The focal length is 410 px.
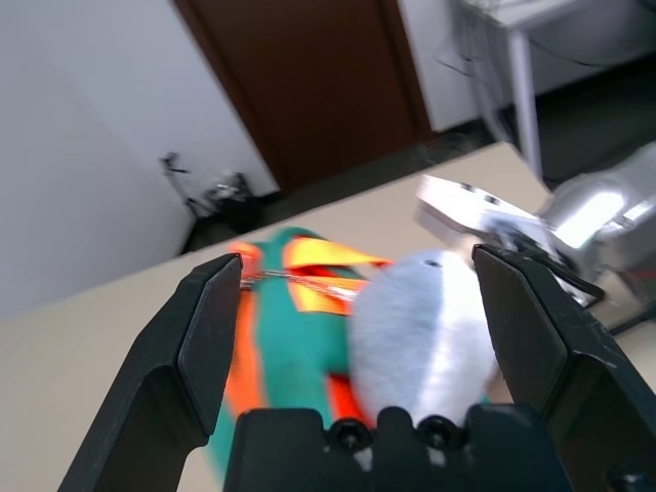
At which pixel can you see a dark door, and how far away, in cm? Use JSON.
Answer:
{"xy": [308, 83], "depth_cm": 206.3}

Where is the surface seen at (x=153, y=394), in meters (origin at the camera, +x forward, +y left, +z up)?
(0.076, 0.033, -0.027)

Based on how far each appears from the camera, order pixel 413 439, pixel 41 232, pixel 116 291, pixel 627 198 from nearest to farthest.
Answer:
pixel 413 439 → pixel 627 198 → pixel 116 291 → pixel 41 232

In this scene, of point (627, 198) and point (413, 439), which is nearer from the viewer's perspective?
point (413, 439)

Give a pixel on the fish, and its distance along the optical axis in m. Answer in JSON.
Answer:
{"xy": [429, 329], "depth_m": 0.160}

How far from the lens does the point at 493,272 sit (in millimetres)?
110

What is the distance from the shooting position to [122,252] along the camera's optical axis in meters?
1.918

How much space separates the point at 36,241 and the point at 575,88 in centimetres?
257.0

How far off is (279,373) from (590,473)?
4.90 inches

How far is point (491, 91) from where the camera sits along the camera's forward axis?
1.900 meters

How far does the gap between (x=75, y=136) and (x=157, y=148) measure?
450mm

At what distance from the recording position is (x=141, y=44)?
6.266 feet

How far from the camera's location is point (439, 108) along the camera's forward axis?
2.146 m

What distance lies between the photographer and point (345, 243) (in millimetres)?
641

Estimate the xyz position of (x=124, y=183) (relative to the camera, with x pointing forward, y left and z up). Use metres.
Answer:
(2.063, 1.041, 0.332)

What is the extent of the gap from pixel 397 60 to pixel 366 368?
2.112 metres

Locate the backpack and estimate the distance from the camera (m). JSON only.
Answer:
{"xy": [282, 347], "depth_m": 0.182}

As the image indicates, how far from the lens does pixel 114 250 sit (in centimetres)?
187.2

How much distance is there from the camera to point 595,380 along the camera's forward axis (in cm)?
7.2

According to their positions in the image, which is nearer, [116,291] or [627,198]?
[627,198]
